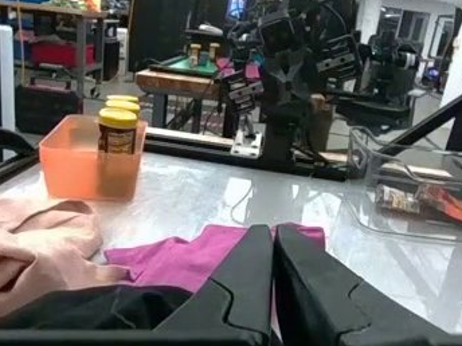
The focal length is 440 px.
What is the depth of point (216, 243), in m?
0.431
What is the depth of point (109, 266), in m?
0.389
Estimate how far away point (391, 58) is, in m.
1.712
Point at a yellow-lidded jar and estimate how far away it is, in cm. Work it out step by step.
Position in the image: (117, 121)
Endpoints: (116, 153), (118, 109)
Size in pixels = √((118 − 116)² + (153 − 109)²) = 44 px
Physical size ≈ 5.6 cm
Distance = focal length × physical size ÷ size in pixels = 440 × 5.6 ÷ 44 = 56.0 cm
